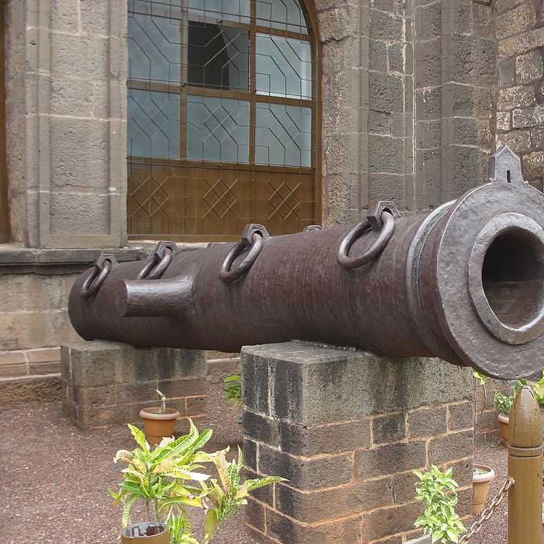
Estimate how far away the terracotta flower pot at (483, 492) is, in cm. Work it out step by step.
Edge pixels: (481, 464), (478, 514)
Real size ~ 24.7 cm
Apparent size = sqrt((481 - 478)**2 + (514 - 464)**2) = 50 px
Focal length ~ 800 px
Depth = focal length * real size / apparent size = 800 * 24.7 / 50 = 395.2 cm
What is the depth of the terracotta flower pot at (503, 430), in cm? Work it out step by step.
Edge pixels: (503, 414), (503, 444)
Real size ~ 20.3 cm
Apparent size = 444 - 414 = 30 px
Depth = focal length * real size / apparent size = 800 * 20.3 / 30 = 541.3 cm
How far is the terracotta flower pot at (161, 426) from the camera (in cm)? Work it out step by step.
Edge pixels: (139, 415), (179, 415)
Real size ~ 25.8 cm
Apparent size = 179 - 139 = 40 px
Depth = focal length * real size / apparent size = 800 * 25.8 / 40 = 516.0 cm
